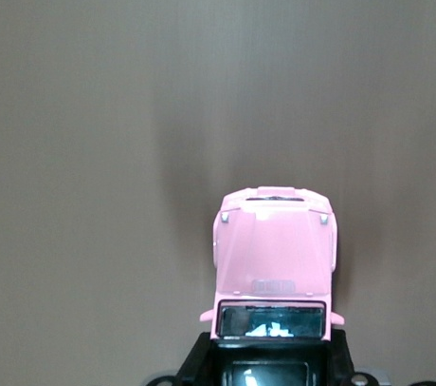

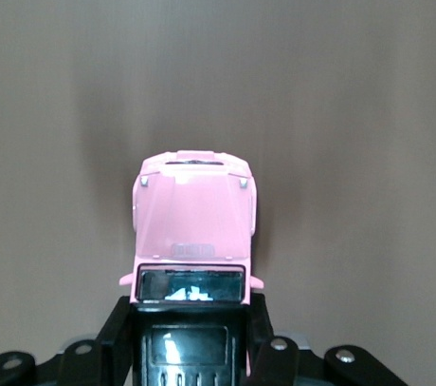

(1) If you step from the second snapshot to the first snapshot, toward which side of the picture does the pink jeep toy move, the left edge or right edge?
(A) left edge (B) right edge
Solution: B
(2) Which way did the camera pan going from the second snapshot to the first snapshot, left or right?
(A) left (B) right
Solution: A
